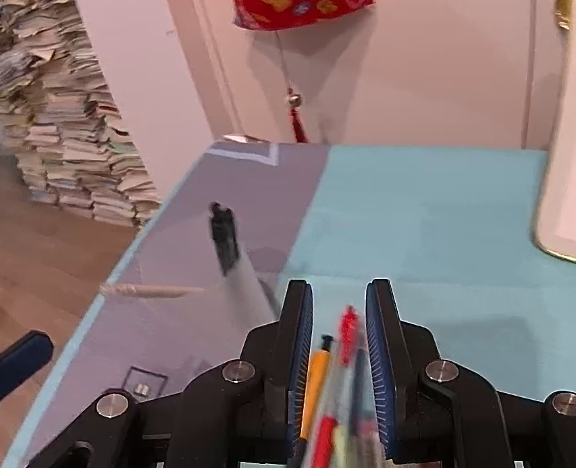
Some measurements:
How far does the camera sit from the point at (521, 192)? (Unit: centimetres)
Approx. 35.3 cm.

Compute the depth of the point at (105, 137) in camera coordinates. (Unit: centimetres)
Approx. 105.8 cm.

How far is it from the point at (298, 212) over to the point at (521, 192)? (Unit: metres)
Approx. 0.222 m.

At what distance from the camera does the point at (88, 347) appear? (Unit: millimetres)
Approx. 347 mm.

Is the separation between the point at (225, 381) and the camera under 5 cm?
No.

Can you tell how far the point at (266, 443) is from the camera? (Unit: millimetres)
Approx. 72 mm.

